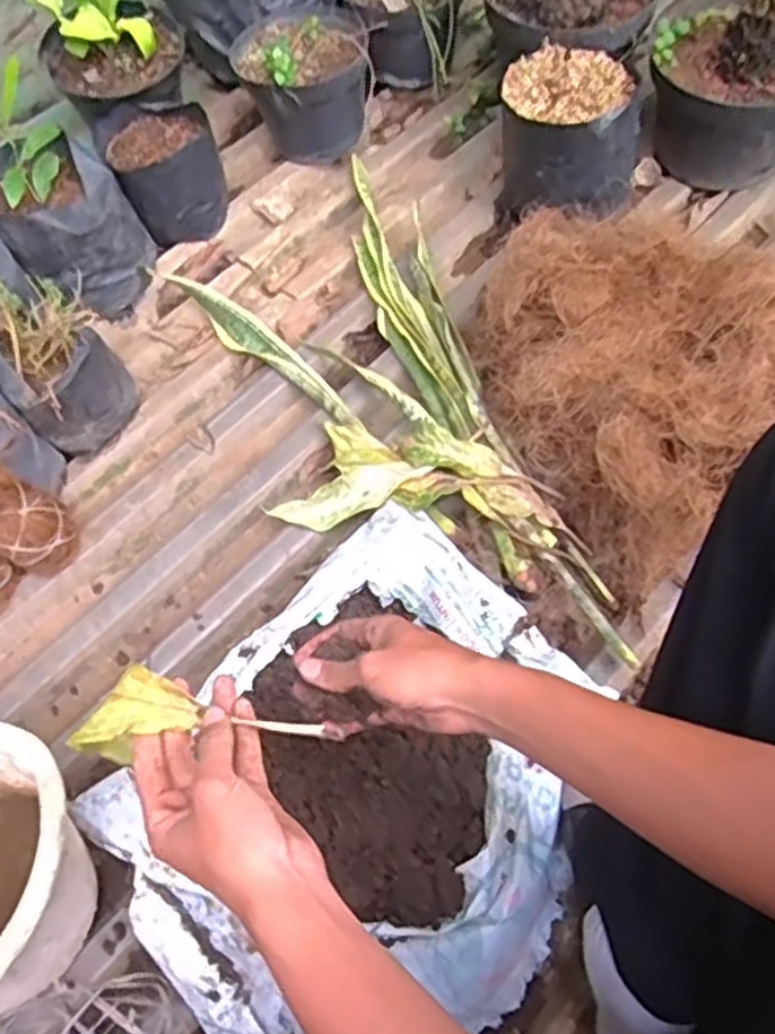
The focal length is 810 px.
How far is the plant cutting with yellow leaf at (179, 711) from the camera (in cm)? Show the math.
Endpoints: (125, 671), (342, 738)
Real span ≈ 14.0 cm
Span in pixels = √((342 - 125)² + (738 - 671)²) = 227 px
Depth = focal length × real span / span in pixels = 810 × 14.0 / 227 = 50.0 cm
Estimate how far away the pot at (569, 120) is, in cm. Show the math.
Endpoints: (567, 46), (567, 209)
Real span ≈ 19.6 cm
Span in pixels = 209 - 46 = 163 px
Depth = focal length × real span / span in pixels = 810 × 19.6 / 163 = 97.4 cm
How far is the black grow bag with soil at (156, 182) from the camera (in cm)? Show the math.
Endpoints: (138, 105), (189, 242)
Real span ≈ 18.4 cm
Span in pixels = √((189 - 138)² + (242 - 105)²) = 146 px
Depth = focal length × real span / span in pixels = 810 × 18.4 / 146 = 102.1 cm
